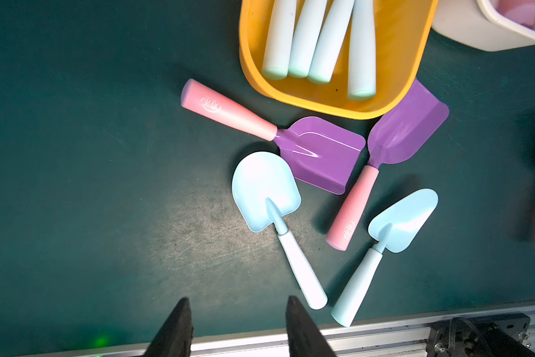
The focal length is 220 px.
1. Reading this image like a line of English text, which would you reach first, the light blue shovel located at x=263, y=185 or the purple shovel located at x=404, y=128?
the light blue shovel
2. If you convert top-origin pixel y to y-up coordinates using y' = height - y, which has the smaller y', the light blue shovel located at x=263, y=185 or the purple shovel located at x=404, y=128?
the light blue shovel
3. Suppose the purple shovel located at x=404, y=128 gets towed away from the light blue shovel located at x=263, y=185. Which side of the purple shovel located at x=404, y=128 is at the back, right or left?
left
4. Ranking the objects by how close they appear to the image's bottom edge, closest first, does the purple shovel located at x=404, y=128 rank above the light blue shovel located at x=263, y=185?
no
